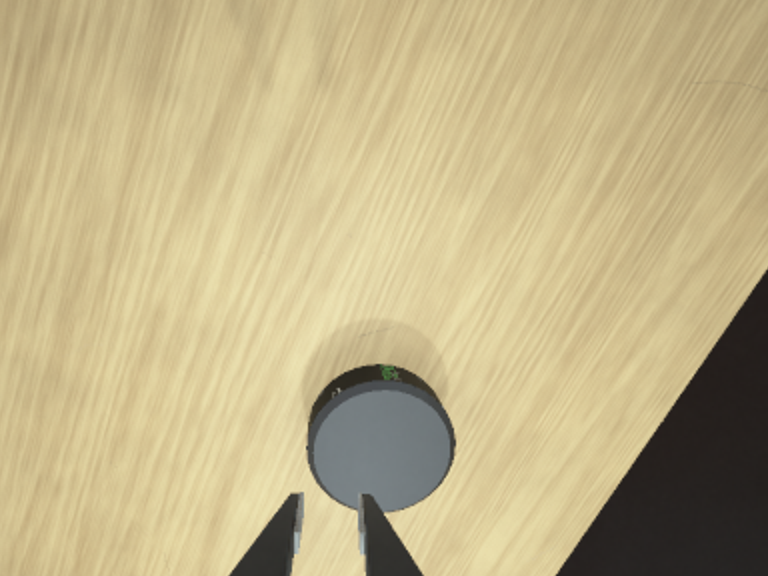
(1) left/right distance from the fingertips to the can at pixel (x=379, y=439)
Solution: 2.4 cm right
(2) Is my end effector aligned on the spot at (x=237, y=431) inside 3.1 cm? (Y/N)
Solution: N
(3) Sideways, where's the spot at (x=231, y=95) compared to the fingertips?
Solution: 5.3 cm left
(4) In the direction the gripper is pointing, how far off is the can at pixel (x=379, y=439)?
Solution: about 10.6 cm
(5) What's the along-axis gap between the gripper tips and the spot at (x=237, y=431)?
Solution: about 13.8 cm
